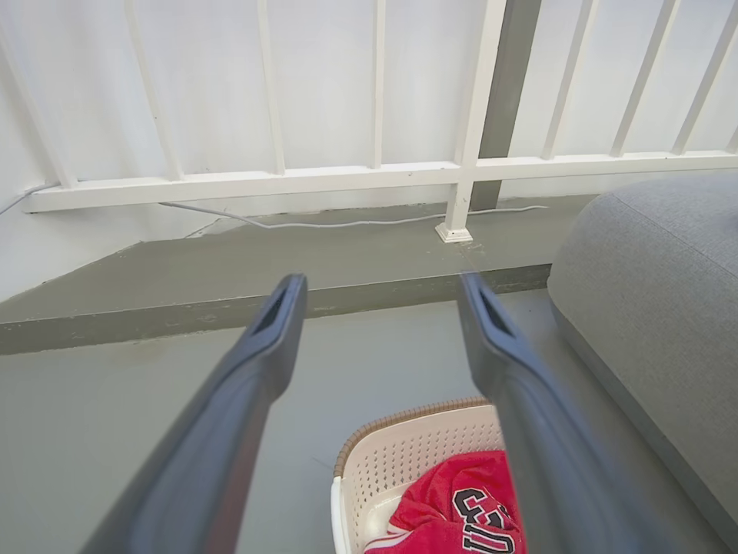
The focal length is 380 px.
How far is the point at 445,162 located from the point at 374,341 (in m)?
0.410

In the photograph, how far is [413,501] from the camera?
48.9cm

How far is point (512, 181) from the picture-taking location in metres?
1.062

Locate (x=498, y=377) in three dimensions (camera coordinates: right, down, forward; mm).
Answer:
(28, 22, 82)

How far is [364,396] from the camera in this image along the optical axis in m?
0.643

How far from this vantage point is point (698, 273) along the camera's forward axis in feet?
1.416

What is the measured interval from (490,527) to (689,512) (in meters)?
0.311

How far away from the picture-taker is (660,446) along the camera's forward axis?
0.505 metres

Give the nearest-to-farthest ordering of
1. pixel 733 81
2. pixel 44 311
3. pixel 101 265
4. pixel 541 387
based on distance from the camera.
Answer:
pixel 541 387, pixel 44 311, pixel 101 265, pixel 733 81

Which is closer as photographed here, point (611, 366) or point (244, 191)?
point (611, 366)

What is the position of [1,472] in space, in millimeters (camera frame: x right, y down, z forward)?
(-537, 286, 521)

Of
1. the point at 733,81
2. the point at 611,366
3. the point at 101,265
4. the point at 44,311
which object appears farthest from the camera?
the point at 733,81

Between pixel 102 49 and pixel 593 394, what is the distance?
108.1 cm

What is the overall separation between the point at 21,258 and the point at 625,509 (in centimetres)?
93.5

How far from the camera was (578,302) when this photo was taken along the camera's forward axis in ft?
1.987

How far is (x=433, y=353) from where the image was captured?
72.0 cm

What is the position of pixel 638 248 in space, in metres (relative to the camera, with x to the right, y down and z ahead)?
(0.367, -0.038, 0.500)

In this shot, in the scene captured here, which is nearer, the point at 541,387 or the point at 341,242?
the point at 541,387

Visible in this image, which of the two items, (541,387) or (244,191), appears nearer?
(541,387)

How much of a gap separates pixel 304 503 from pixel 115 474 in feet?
0.909

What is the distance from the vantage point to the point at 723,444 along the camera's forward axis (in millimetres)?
402

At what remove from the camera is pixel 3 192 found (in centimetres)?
60.9

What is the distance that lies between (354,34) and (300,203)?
0.430 m
